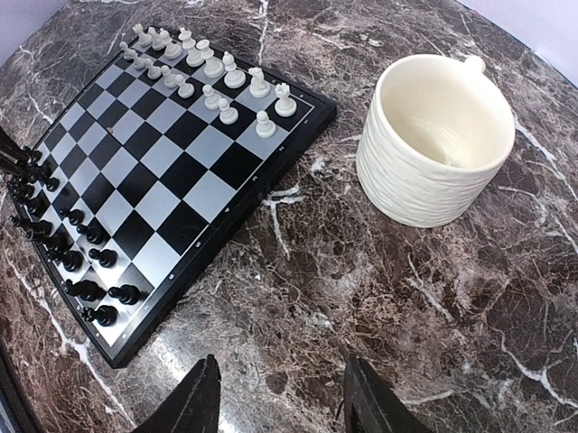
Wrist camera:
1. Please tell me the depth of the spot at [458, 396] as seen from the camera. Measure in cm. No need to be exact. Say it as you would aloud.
eighteen centimetres
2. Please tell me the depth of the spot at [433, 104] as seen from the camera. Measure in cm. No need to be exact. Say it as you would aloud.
twenty centimetres
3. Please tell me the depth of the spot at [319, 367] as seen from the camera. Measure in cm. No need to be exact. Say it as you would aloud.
twenty centimetres
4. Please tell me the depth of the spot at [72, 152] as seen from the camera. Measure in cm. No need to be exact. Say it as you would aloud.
twenty-seven centimetres
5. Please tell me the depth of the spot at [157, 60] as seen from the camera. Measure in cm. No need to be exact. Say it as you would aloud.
thirty centimetres
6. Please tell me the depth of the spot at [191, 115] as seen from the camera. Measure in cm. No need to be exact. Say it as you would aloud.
twenty-six centimetres
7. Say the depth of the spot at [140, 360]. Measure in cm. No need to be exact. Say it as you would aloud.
twenty-two centimetres
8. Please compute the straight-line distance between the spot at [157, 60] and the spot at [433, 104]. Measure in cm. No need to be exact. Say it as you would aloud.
twenty-eight centimetres
